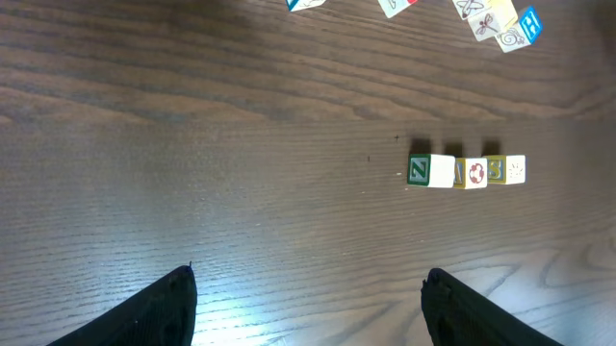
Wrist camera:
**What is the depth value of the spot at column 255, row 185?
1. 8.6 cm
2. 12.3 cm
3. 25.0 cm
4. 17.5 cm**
3.

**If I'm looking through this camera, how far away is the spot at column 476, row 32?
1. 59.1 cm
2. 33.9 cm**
2.

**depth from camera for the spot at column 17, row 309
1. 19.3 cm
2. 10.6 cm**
1.

